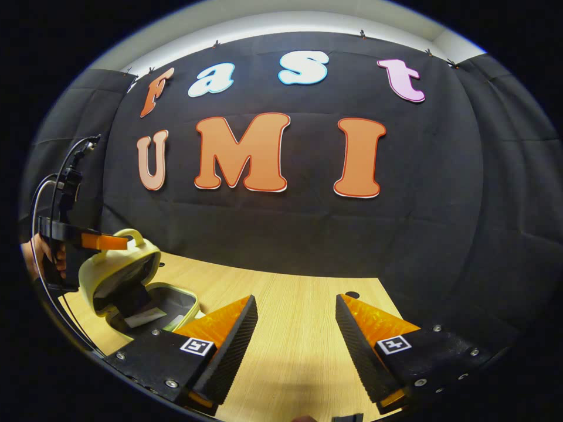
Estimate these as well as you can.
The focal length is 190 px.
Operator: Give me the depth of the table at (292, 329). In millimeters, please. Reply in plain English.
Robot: In camera coordinates, the table at (292, 329) has a depth of 402 mm.
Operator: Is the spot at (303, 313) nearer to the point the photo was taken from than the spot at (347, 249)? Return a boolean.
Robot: true
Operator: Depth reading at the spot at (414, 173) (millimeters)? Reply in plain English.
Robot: The spot at (414, 173) sits 492 mm from the camera.
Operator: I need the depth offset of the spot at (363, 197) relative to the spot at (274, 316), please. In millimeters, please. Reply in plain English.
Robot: The camera's distance to the spot at (363, 197) is greater than its distance to the spot at (274, 316) by 97 mm.
